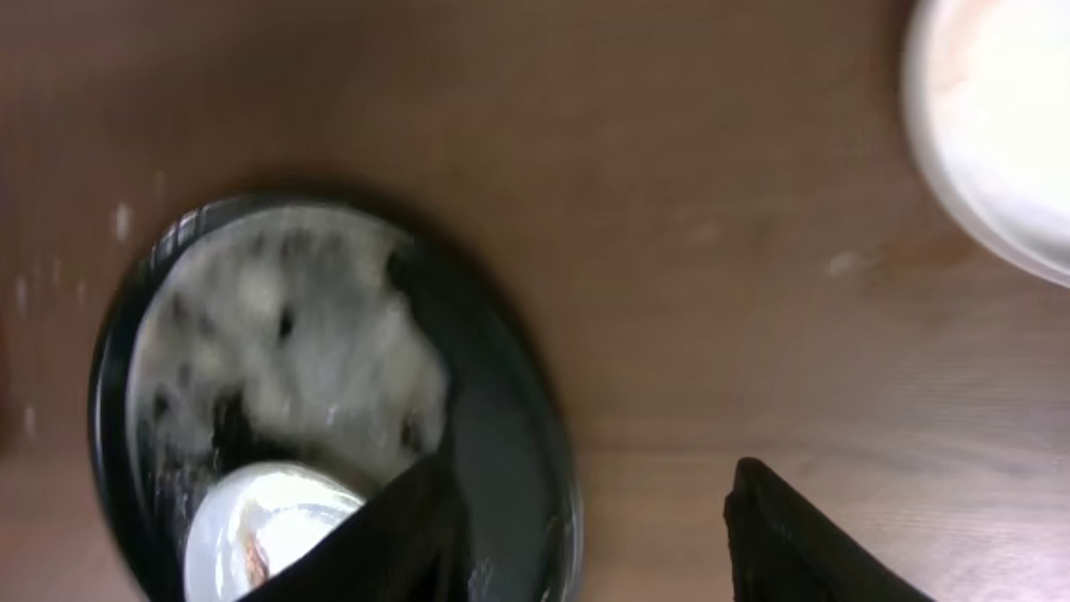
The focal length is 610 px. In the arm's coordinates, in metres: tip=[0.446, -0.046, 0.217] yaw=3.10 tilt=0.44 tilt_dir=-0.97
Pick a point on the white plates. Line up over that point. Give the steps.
White plates: at (1057, 101)
Going straight down, the gripper lands at: (707, 299)
Gap right in the picture: about 0.147 m
Gap up in the picture: about 0.093 m
Picture right, in the arm's axes = (cos(yaw), sin(yaw)) = (cos(3.10), sin(3.10)) = (-0.999, 0.042)
Picture up, in the arm's axes = (-sin(yaw), cos(yaw)) = (-0.042, -0.999)
Move = gap right * picture right + gap up * picture up = 0.147 * (-0.999, 0.042) + 0.093 * (-0.042, -0.999) = (-0.151, -0.087) m
New position = tip + move = (0.446, -0.046) + (-0.151, -0.087) = (0.295, -0.133) m
Length of the move = sqrt((-0.151)^2 + (-0.087)^2) = 0.174 m
Lined up to begin with (within 0.02 m)? 0.174 >= 0.02, so no
